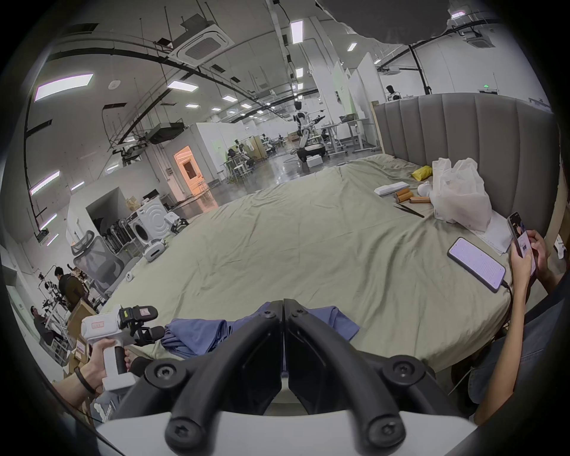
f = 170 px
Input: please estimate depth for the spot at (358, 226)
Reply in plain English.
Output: 47.8 cm or so.
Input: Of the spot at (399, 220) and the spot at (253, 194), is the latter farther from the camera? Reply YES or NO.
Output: YES
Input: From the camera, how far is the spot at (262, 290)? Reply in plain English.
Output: Approximately 40.6 cm.
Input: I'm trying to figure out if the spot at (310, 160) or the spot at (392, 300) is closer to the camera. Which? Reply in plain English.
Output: The spot at (392, 300) is closer to the camera.
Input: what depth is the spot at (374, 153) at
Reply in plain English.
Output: 283.9 cm.
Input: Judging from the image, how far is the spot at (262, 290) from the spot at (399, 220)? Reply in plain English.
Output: 43.3 cm or so.
